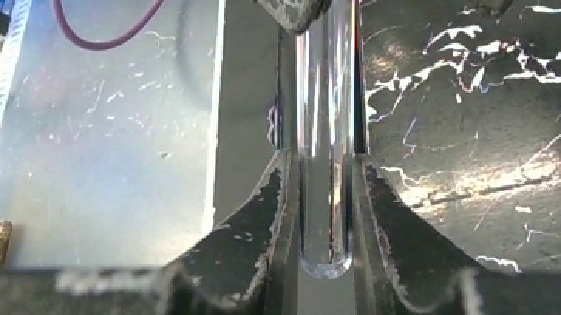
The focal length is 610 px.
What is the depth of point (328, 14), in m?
0.130
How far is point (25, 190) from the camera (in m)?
0.589
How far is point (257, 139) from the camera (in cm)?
43.6
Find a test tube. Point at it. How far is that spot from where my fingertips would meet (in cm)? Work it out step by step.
Where the fingertips would meet: pixel (328, 164), depth ≈ 14.9 cm
Test tube: pixel (323, 51), depth ≈ 13.0 cm
Ahead = object depth − fingertip depth = 13.0 − 14.9 = -1.9 cm
Right of the fingertips ≈ -0.1 cm
Down from the fingertips ≈ -2.7 cm
Distance = √(ahead² + right² + down²) = √((-1.9)² + (-0.1)² + (-2.7)²) = 3.3 cm
